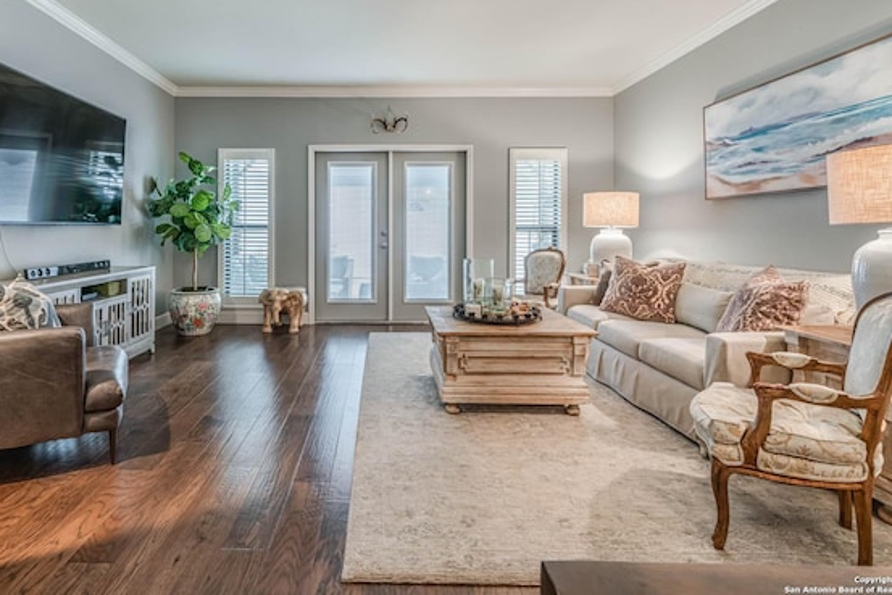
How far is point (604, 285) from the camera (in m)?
4.10
